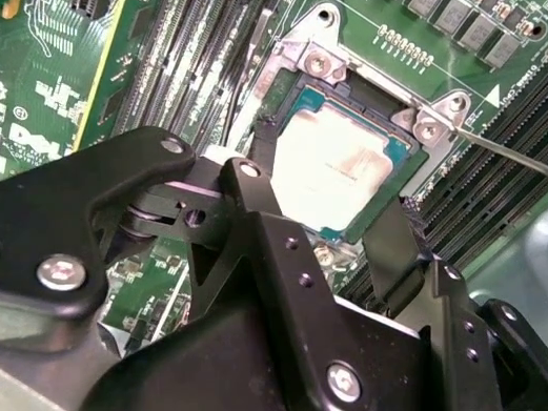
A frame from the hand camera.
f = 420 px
Where along the depth axis is the spot at pixel column 199, row 21, counting from the camera (millimetres)? Roughly is fine. Digits only. 138
how about the spot at pixel column 75, row 124, is it farther than 280 millimeters from the camera no
Given 70 millimeters, is the spot at pixel column 282, row 75 nearer the camera than that? no
Compute the depth of the cpu near column 331, row 164 in camera coordinates. Give it in millimetres. Roughly is fine. Digits only. 155
What's the depth to the spot at pixel column 217, row 95 (millimetres)? Roughly is fine. Digits only. 151
Estimate the depth separation of the spot at pixel column 344, row 291 relative to the spot at pixel column 528, row 353. Give it in millimetres. Roughly is fine. Digits only. 102
Tell me the distance between the camera and the spot at pixel column 545, row 365. Give it in millimetres. Roughly is fine. Digits only. 94
Q: distance between the cpu near column 331, row 164 and the spot at pixel column 75, row 124 (millimetres)? Roughly is fine. Digits only. 100
